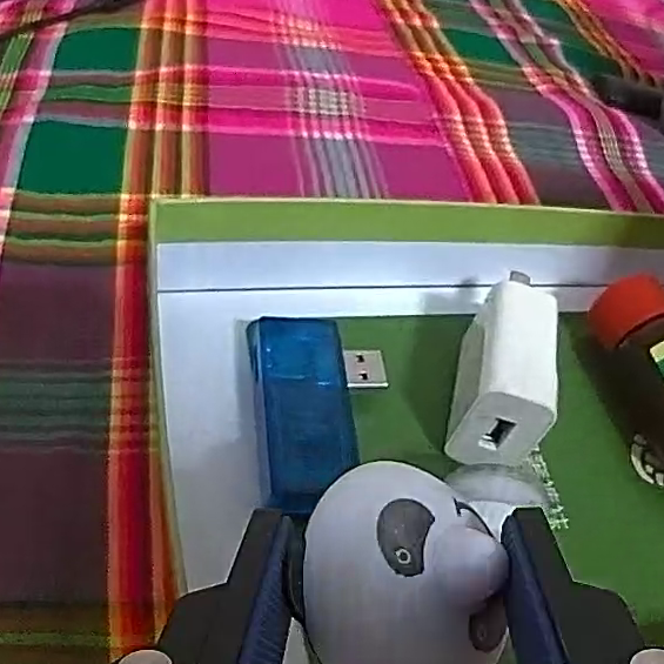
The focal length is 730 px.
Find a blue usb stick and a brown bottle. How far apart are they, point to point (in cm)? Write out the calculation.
Blue usb stick: pixel (304, 416), depth ≈ 16.8 cm
Brown bottle: pixel (663, 374), depth ≈ 19.5 cm
Gap across the image ≈ 9.8 cm
Depth gap = 19.5 − 16.8 = 2.7 cm
Distance = √(gap across the image² + depth gap²) = √(9.8² + 2.7²) = 10.2 cm
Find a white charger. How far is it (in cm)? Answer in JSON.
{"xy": [507, 357], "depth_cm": 17.3}
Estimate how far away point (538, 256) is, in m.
0.230
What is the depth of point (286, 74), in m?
0.288
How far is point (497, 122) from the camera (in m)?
0.306
